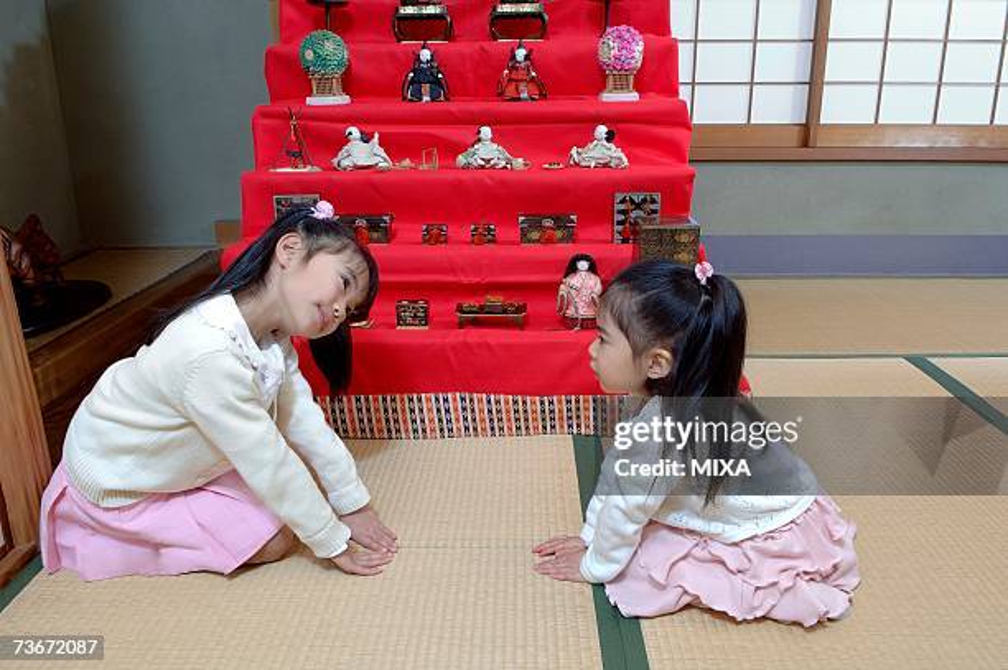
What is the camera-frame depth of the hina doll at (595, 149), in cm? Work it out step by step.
Edges: (568, 160), (628, 160)
Real size across the view ≈ 21.2 cm
Size in the image = 628 − 568 = 60 px
Focal length ≈ 760 px
Depth = focal length × real size / size in the image = 760 × 21.2 / 60 = 268.5 cm
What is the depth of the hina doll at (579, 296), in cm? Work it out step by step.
Edges: (587, 254), (571, 329)
Real size across the view ≈ 24.6 cm
Size in the image = √((587 − 571)² + (329 − 254)²) = 77 px
Depth = focal length × real size / size in the image = 760 × 24.6 / 77 = 242.8 cm
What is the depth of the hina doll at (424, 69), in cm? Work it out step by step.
Edges: (424, 43), (424, 102)
Real size across the view ≈ 22.3 cm
Size in the image = 102 − 43 = 59 px
Depth = focal length × real size / size in the image = 760 × 22.3 / 59 = 287.3 cm
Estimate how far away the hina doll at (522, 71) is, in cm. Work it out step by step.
Edges: (521, 41), (521, 101)
Real size across the view ≈ 22.6 cm
Size in the image = 101 − 41 = 60 px
Depth = focal length × real size / size in the image = 760 × 22.6 / 60 = 286.3 cm
